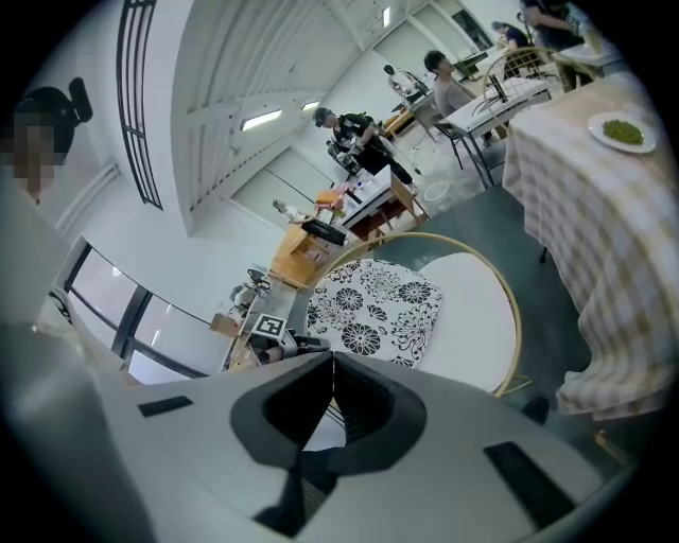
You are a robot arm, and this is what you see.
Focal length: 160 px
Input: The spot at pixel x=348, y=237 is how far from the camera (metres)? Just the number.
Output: 3.0
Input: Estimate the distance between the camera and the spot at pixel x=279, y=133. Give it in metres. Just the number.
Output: 3.6
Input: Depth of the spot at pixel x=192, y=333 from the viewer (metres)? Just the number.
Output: 2.1
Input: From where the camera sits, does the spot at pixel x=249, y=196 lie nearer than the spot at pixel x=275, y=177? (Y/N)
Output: Y
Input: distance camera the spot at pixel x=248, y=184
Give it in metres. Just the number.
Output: 3.4
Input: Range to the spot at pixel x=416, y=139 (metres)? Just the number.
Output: 2.6
